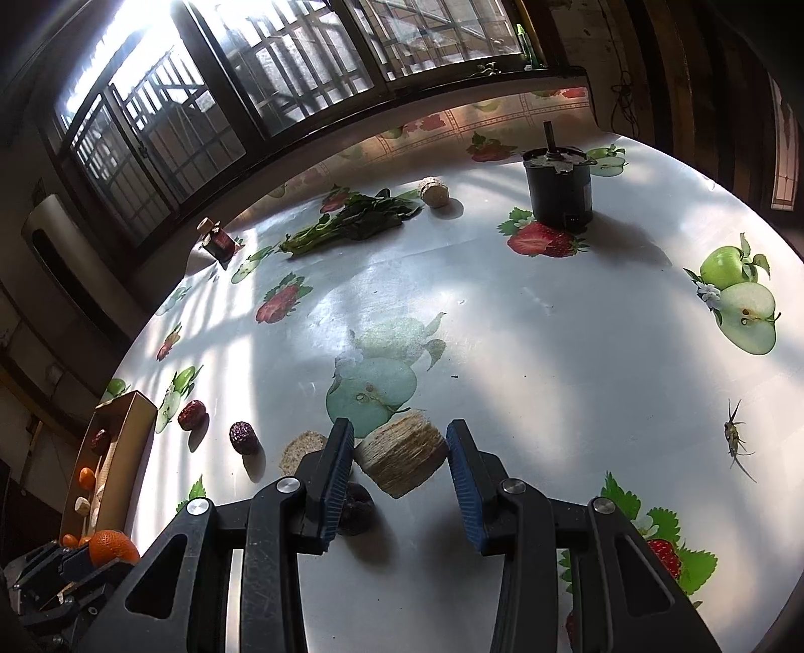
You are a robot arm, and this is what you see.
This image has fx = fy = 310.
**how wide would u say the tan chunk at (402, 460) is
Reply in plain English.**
To grasp the tan chunk at (402, 460), the gripper must open about 32 millimeters.

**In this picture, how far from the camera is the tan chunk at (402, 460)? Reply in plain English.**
From the viewpoint of this photo, the tan chunk at (402, 460) is 108 millimeters away.

